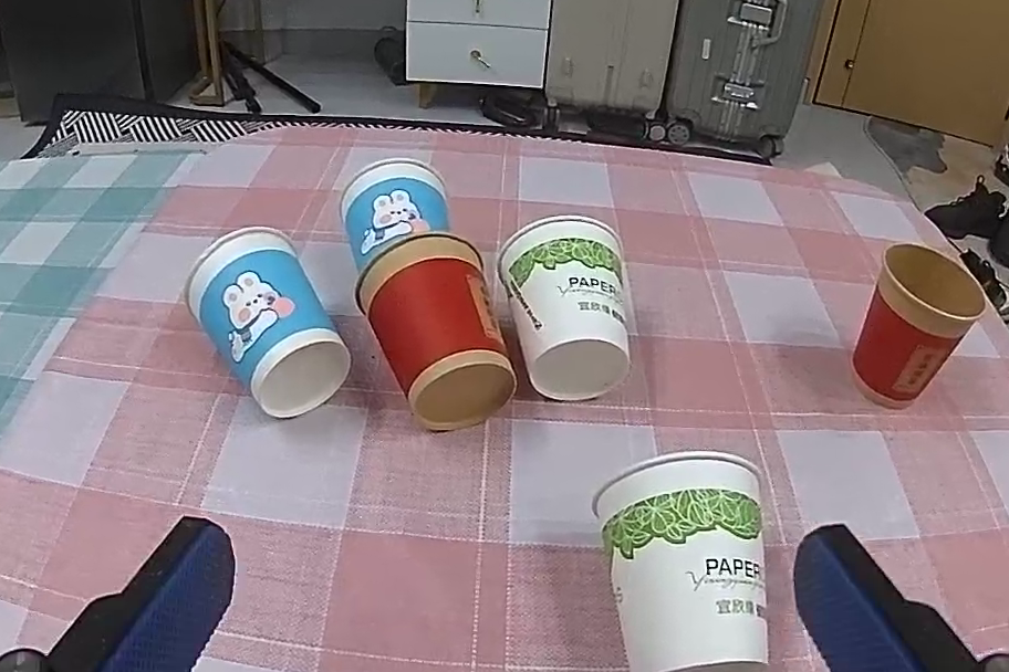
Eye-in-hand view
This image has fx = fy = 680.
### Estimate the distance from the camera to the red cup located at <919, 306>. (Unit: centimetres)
About 33.4 centimetres

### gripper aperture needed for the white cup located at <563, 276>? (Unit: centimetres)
About 6.4 centimetres

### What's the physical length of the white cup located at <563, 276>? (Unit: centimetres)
About 10.3 centimetres

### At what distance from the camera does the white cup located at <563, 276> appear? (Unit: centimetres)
About 36.2 centimetres

